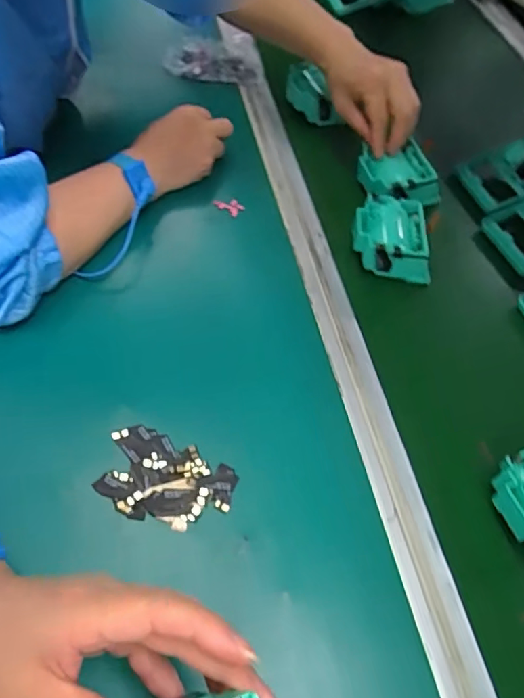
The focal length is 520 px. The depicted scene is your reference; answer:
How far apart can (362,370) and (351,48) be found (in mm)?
364

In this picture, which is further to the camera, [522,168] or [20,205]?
[522,168]

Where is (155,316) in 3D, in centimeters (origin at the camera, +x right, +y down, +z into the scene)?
(-11.2, -3.4, 53.9)

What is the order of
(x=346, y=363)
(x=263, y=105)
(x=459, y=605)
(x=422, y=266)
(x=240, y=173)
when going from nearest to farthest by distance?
(x=459, y=605) → (x=346, y=363) → (x=422, y=266) → (x=240, y=173) → (x=263, y=105)

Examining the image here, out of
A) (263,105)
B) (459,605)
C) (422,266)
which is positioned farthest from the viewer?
(263,105)

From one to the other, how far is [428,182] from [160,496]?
1.426ft

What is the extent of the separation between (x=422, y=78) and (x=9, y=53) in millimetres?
932

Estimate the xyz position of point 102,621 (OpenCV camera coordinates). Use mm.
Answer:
(-67, 114, 205)

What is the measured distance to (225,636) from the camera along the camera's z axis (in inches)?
7.97

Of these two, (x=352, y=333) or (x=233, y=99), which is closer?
(x=352, y=333)

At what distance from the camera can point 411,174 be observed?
58.4 cm

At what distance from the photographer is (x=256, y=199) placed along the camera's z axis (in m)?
0.57

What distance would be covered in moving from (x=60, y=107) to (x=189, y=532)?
56.7cm

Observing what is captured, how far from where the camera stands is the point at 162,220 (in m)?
0.54

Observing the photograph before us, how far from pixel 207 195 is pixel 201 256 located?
2.67 inches

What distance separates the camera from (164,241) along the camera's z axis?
21.26 inches

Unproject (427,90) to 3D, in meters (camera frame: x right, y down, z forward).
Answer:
(0.332, -0.525, 1.139)

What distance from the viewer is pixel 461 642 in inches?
13.56

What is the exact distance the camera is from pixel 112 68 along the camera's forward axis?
0.68 metres

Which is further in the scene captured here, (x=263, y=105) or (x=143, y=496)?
(x=263, y=105)

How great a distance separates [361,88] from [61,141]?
37.3cm

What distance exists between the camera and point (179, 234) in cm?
54.6

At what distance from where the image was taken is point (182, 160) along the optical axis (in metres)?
0.54
